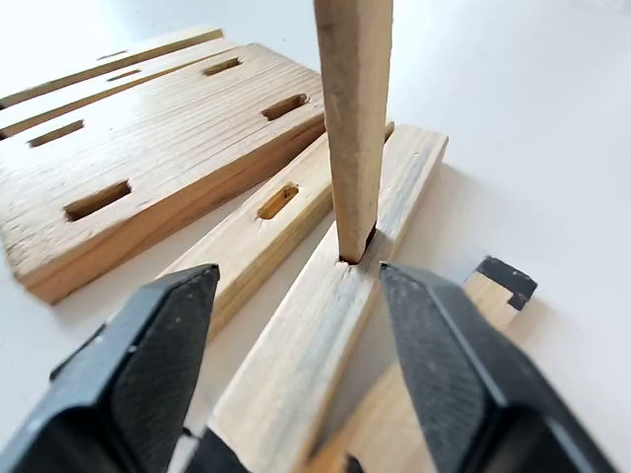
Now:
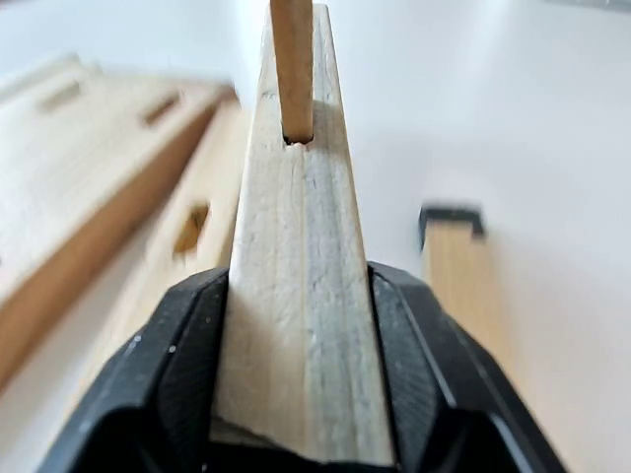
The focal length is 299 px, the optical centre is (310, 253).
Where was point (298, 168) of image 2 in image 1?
moved
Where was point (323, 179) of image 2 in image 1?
moved
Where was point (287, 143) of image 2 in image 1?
moved
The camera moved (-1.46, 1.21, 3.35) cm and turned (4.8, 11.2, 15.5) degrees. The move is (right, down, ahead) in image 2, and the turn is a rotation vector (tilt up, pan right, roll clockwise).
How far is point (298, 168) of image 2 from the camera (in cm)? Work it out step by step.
In image 1: it moved, so can't triangulate
Depth ≈ 10.4 cm
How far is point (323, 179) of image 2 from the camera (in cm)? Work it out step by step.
In image 1: it moved, so can't triangulate
Depth ≈ 10.2 cm
